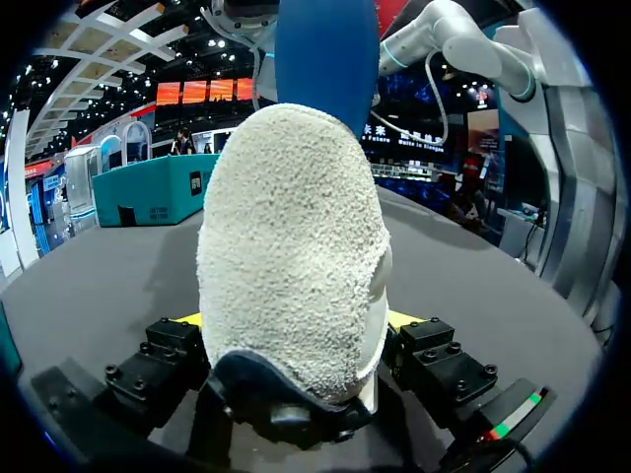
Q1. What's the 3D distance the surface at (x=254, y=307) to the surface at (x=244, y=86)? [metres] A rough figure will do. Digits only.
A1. 5.1

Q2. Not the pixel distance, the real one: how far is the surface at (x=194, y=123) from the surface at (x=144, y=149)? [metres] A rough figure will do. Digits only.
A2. 1.6

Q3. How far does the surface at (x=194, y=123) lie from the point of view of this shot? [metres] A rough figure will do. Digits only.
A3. 3.7

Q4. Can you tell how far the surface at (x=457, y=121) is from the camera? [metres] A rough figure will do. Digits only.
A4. 2.3

